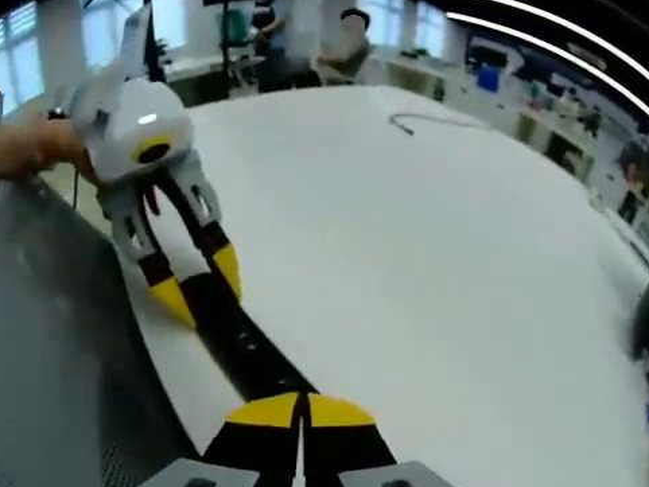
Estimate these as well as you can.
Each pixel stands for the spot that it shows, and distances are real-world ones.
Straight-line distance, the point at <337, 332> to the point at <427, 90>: 3.379 m.
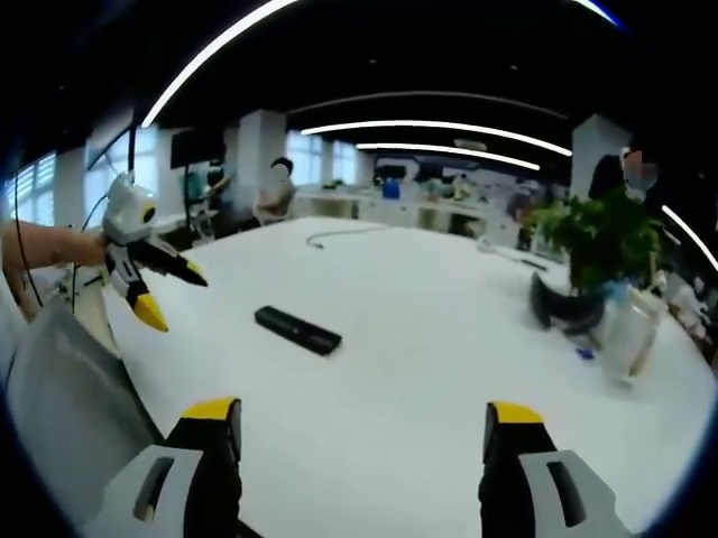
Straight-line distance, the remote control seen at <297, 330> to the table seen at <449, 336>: 0.219 m.
